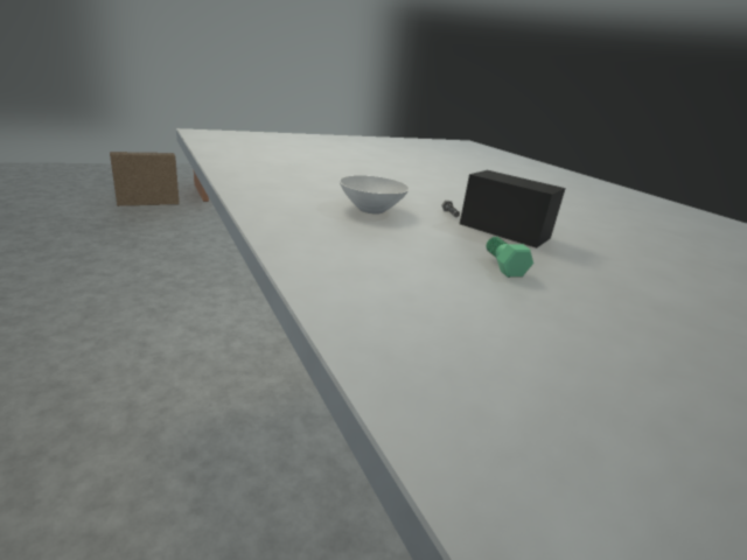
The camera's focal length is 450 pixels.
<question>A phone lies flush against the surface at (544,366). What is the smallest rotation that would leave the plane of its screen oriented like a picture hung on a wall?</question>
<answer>90°</answer>
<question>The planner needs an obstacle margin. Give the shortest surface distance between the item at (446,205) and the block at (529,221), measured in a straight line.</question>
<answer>0.4 inches</answer>
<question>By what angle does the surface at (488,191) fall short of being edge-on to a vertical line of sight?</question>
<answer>0°</answer>
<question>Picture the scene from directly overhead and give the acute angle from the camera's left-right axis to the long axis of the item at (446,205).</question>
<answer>79°</answer>
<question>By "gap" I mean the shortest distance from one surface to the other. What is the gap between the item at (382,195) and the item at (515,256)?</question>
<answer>5.6 inches</answer>
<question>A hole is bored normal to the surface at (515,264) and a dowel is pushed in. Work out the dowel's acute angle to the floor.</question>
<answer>1°</answer>
